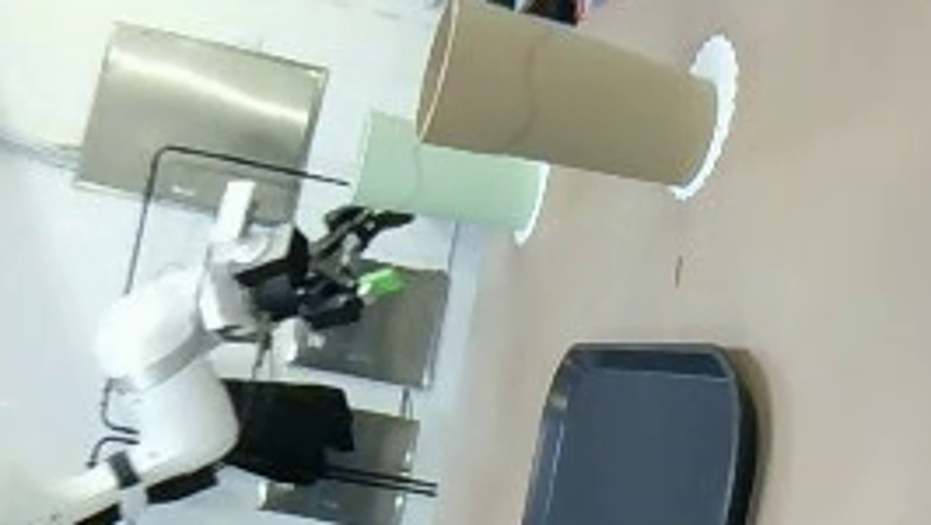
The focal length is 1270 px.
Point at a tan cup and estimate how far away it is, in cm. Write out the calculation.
Location: (516, 85)
Opposite edges: (554, 163), (586, 37)
Span in the image = sqrt((586 - 554)^2 + (163 - 37)^2) = 130 px
True span ≈ 7.1 cm
Depth = focal length * true span / span in the image = 1270 * 7.1 / 130 = 69.4 cm
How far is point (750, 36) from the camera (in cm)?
66.5
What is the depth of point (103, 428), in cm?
424.1
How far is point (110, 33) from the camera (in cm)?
431.6
